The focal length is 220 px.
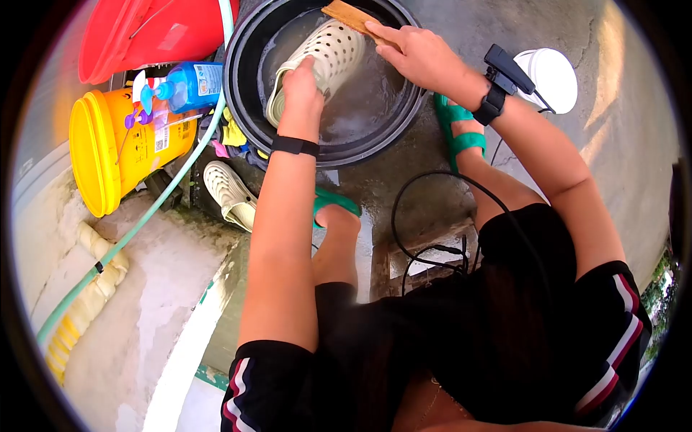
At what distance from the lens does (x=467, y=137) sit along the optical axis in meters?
0.46

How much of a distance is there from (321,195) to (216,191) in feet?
1.10

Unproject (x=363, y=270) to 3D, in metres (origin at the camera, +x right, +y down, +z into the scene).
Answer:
(0.049, 0.218, 0.831)

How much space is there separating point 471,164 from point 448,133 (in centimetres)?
13.2

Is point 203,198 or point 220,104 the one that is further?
point 203,198

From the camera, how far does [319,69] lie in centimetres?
34.6

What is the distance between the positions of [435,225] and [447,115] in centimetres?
37.6

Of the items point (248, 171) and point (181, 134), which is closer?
point (181, 134)

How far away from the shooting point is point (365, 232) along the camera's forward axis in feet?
2.49

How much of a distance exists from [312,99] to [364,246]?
564 millimetres

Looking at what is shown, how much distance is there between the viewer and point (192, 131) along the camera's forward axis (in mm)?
524

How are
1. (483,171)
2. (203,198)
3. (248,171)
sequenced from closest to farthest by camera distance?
(483,171) → (248,171) → (203,198)

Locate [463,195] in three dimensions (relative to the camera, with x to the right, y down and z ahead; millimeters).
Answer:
(364, -60, 652)

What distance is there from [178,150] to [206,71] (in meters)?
0.30

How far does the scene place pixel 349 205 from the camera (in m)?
0.69

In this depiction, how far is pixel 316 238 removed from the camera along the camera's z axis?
2.469 feet

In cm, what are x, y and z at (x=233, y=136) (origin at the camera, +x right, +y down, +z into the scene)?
(-27.2, -18.0, 44.1)

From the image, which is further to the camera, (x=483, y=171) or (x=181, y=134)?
(x=181, y=134)

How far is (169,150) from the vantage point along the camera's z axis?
17.83 inches

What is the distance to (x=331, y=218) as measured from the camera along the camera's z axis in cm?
59.3

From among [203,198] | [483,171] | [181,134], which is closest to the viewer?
[483,171]

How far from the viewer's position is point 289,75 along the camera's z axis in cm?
30.6

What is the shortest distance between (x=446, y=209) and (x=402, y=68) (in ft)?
1.73
